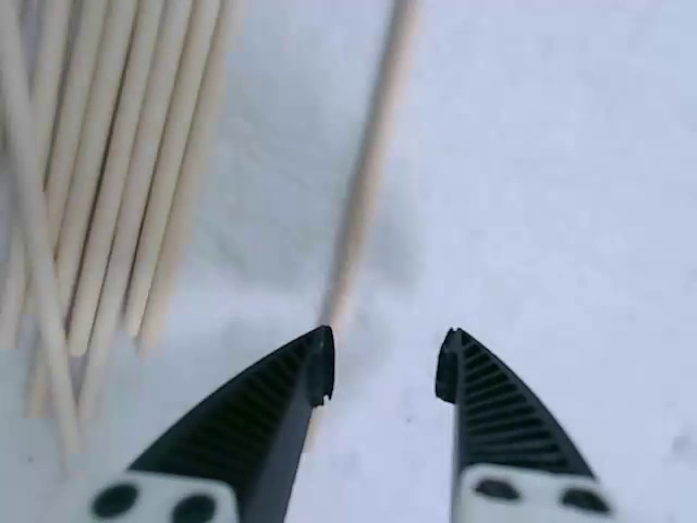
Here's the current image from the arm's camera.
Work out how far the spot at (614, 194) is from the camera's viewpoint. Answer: Around 151 millimeters.
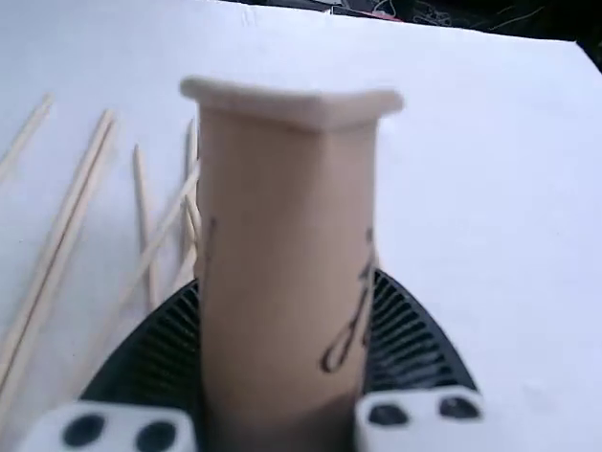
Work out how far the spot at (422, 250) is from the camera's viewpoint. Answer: Around 284 millimeters.
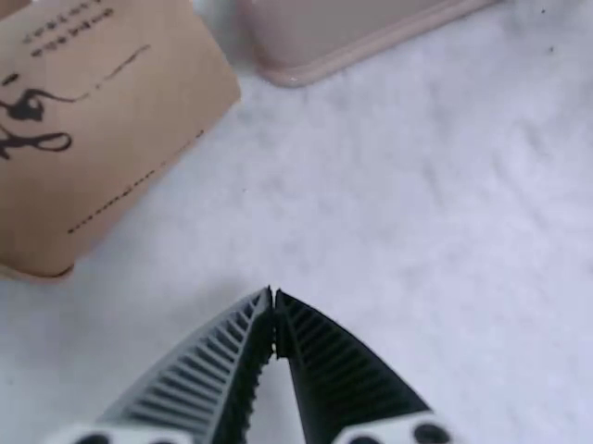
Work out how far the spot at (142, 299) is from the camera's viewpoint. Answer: Around 187 millimeters.
